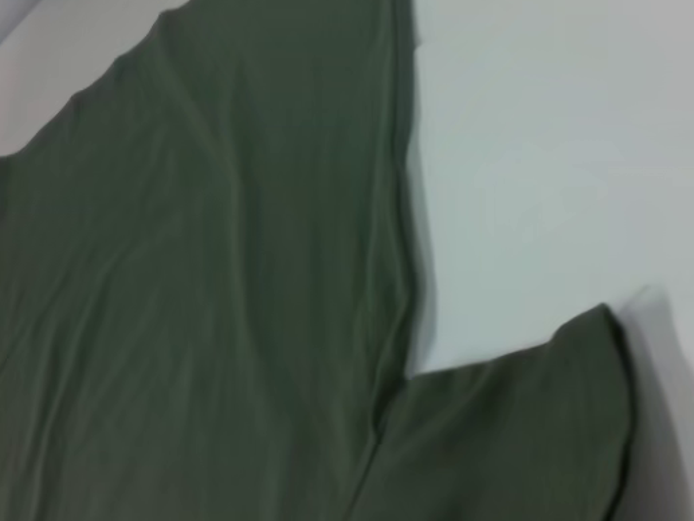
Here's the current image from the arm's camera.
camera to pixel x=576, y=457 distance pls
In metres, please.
0.241 m
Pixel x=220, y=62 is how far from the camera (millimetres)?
574 mm
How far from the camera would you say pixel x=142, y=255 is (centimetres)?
51.9 cm
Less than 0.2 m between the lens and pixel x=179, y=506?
No
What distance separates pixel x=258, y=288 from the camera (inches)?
15.8 in
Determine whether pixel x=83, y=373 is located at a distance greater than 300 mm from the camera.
Yes
